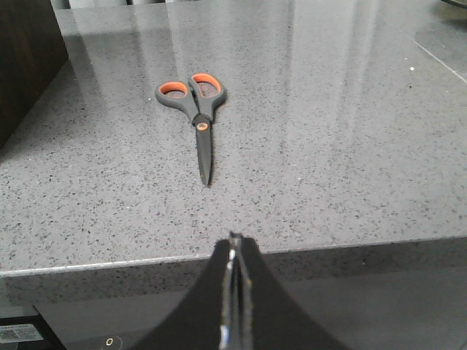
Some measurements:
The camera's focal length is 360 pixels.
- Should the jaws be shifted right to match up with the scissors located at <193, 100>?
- no
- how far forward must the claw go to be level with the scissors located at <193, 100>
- 12.1 inches
